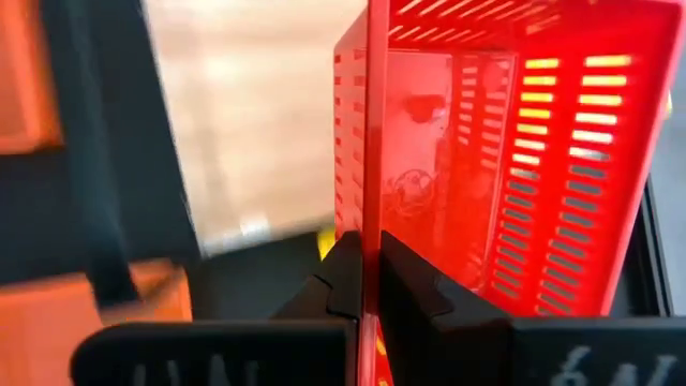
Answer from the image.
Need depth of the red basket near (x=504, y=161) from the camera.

Approx. 18.4 cm

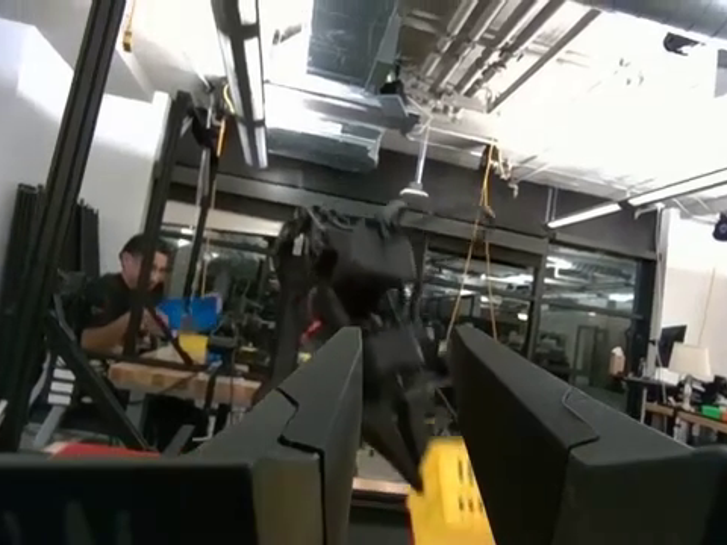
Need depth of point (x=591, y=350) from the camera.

Approx. 511.6 cm

